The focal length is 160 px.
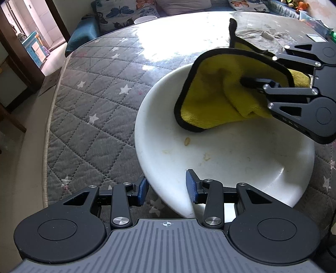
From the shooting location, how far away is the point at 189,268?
37 mm

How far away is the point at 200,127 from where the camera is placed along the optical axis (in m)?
0.18

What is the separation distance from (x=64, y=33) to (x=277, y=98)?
6.715 feet

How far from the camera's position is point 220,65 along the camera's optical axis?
17.6cm

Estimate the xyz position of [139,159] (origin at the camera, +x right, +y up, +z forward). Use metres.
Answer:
(-0.027, -0.020, 0.148)

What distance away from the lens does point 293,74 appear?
141mm

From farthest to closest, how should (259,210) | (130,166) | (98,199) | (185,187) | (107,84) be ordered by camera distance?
1. (107,84)
2. (130,166)
3. (185,187)
4. (98,199)
5. (259,210)

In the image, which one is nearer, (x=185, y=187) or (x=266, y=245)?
(x=266, y=245)

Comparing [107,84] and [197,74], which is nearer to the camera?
[197,74]

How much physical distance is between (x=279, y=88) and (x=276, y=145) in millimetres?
70

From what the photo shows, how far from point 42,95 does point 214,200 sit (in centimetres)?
217.9

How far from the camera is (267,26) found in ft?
1.19

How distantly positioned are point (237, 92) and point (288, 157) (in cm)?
10.4

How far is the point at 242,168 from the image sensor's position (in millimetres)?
160

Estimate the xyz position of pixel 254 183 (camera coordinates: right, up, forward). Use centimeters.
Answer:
(9.5, -5.0, 14.8)

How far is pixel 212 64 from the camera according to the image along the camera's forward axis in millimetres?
177

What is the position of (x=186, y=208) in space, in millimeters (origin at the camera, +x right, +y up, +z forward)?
(16, -59, 122)

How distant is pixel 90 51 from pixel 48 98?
5.007 ft

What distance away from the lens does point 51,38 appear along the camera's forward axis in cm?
229.4

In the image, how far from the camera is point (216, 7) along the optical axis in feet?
4.14

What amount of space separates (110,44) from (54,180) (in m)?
0.39

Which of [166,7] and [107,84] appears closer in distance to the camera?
[107,84]

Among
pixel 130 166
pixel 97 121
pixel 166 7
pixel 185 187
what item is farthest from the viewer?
pixel 166 7
